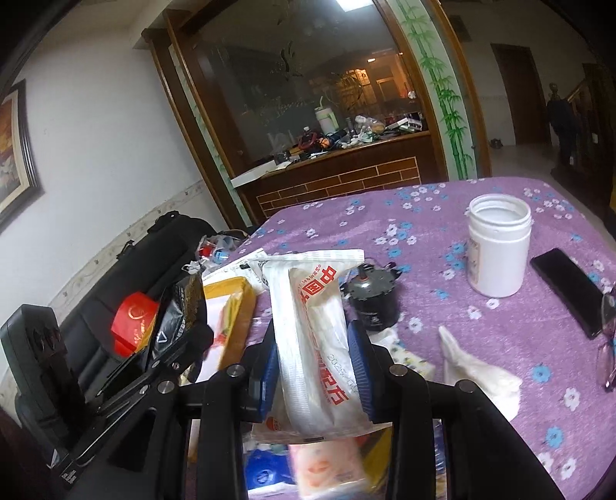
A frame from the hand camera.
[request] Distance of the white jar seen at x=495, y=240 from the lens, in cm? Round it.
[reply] roughly 19 cm
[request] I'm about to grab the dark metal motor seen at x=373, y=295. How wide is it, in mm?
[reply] roughly 56 mm
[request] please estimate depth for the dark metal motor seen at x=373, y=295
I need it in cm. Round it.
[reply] roughly 25 cm
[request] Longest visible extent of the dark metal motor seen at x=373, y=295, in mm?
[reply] roughly 83 mm
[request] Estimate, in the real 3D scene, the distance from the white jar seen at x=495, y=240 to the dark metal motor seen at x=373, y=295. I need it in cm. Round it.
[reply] roughly 15 cm
